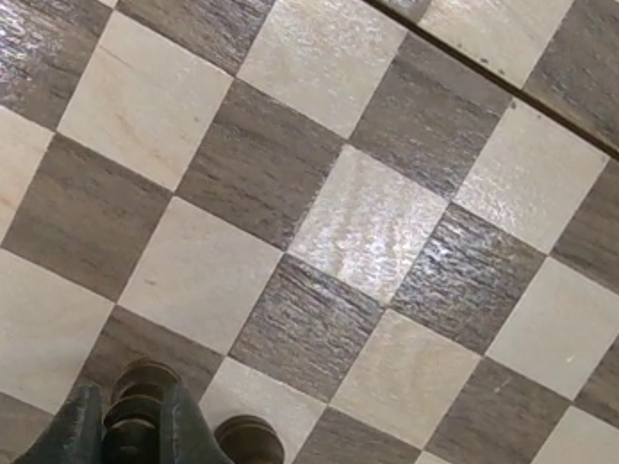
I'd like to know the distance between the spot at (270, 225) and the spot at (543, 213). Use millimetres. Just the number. 69
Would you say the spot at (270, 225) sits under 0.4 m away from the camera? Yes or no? Yes.
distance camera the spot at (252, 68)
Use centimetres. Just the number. 18.0
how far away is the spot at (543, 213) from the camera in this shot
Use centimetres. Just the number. 20.6
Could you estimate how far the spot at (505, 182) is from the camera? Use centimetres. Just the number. 20.2
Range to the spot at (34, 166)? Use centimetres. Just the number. 17.0
